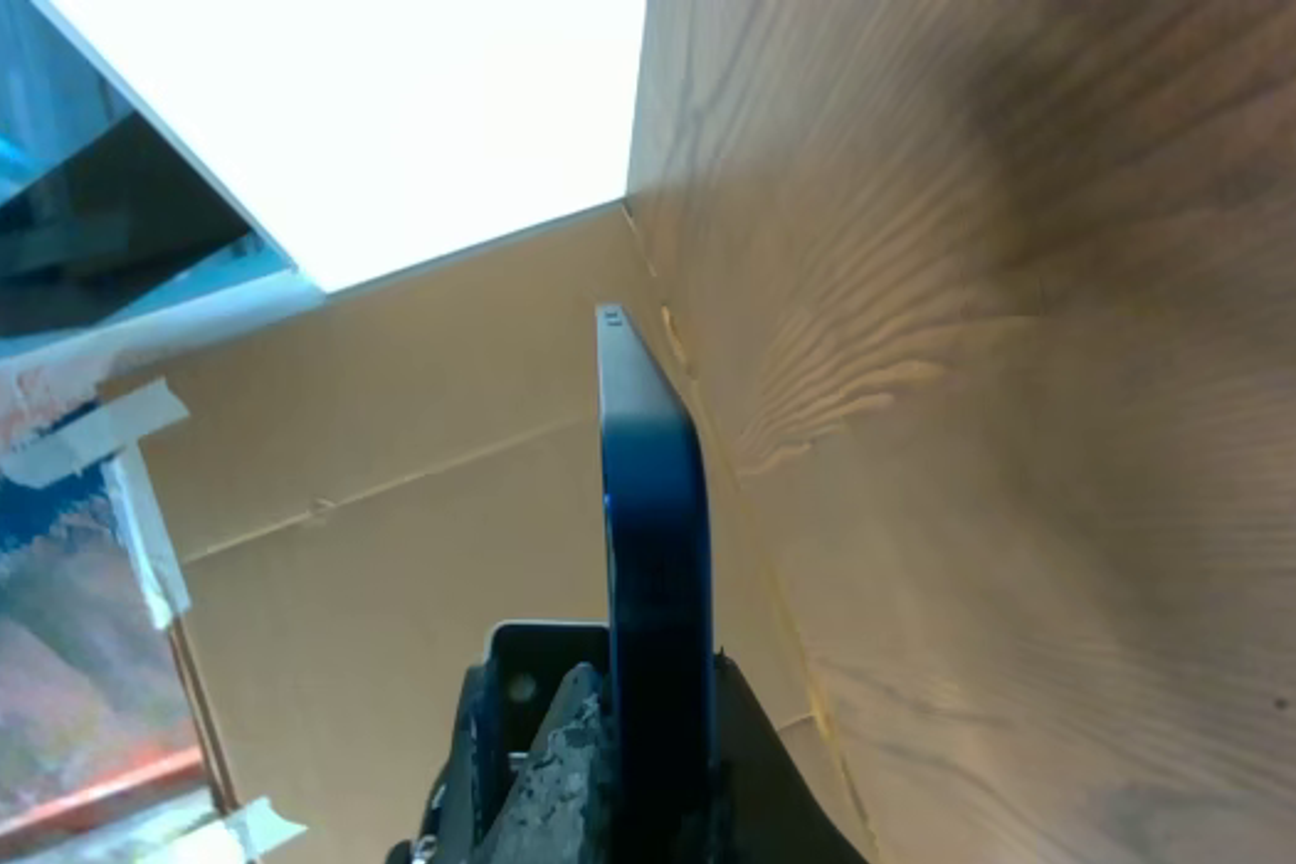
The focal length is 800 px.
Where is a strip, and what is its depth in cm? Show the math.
Location: (144, 408)
Opposite edges: (11, 477), (175, 396)
Span in the image = sqrt((175 - 11)^2 + (477 - 396)^2) = 183 px
Physical span ≈ 18.1 cm
Distance from the camera = focal length * physical span / span in the image = 800 * 18.1 / 183 = 79.1 cm
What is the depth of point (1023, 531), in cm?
34.3
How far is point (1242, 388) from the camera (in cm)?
21.4
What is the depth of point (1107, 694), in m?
0.32
